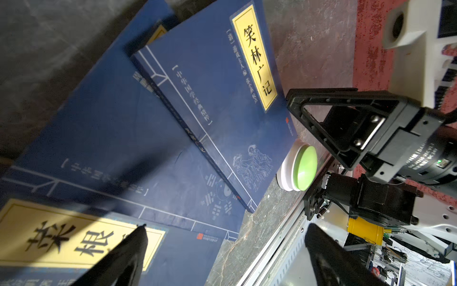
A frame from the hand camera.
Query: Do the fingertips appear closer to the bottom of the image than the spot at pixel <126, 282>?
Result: no
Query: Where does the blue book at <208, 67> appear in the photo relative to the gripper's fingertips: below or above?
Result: above
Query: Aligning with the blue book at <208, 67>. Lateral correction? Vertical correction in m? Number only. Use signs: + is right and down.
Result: -0.015, -0.080
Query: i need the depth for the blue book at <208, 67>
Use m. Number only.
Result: 0.128
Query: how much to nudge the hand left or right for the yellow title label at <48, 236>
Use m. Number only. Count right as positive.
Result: -0.097
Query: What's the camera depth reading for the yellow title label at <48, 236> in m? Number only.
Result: 0.087
